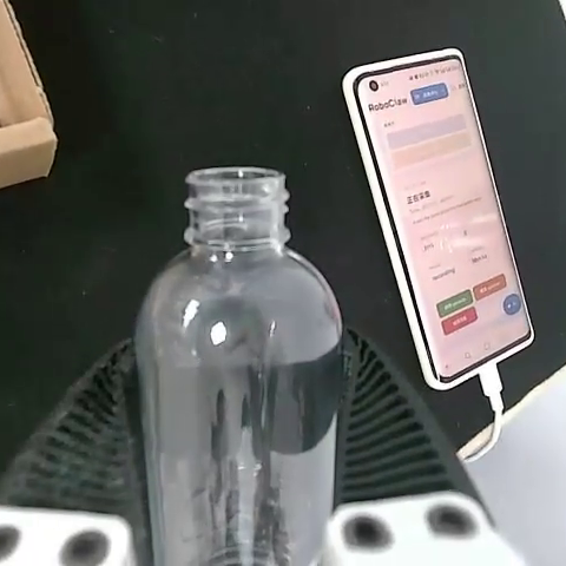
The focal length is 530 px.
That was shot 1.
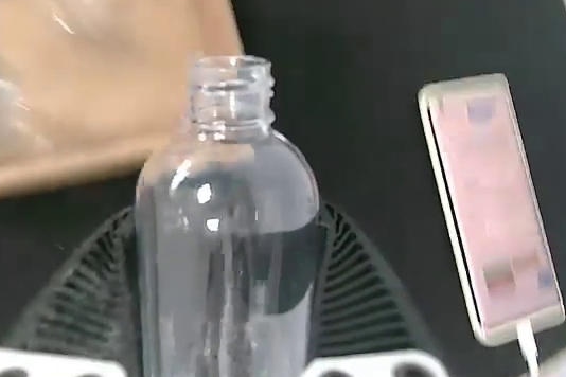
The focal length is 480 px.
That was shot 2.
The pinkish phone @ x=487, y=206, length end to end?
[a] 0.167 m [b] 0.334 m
a
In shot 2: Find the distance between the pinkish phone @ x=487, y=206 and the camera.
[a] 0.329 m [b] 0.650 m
a
